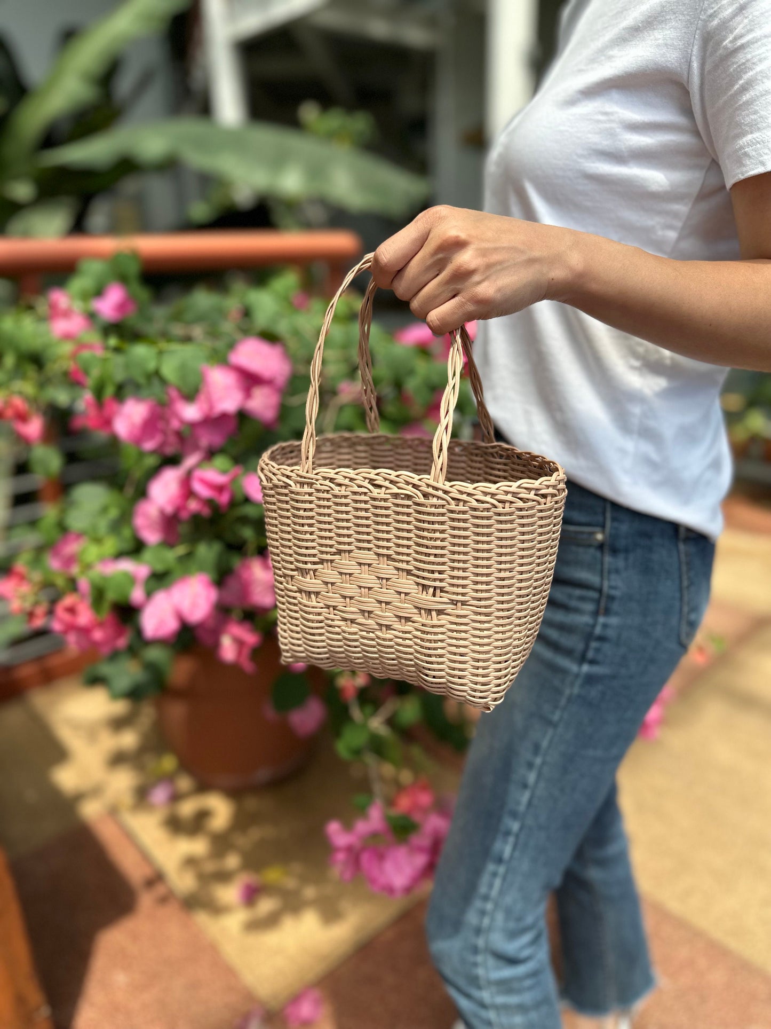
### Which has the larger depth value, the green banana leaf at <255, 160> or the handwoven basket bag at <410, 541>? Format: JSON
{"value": "green banana leaf"}

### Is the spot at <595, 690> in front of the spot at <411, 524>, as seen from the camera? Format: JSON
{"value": false}

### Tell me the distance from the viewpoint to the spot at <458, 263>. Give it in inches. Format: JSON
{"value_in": 26}

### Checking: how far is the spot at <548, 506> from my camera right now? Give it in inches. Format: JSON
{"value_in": 28}

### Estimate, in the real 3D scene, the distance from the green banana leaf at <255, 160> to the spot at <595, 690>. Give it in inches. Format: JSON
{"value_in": 84}

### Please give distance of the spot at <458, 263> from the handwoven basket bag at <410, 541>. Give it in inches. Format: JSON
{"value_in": 8}

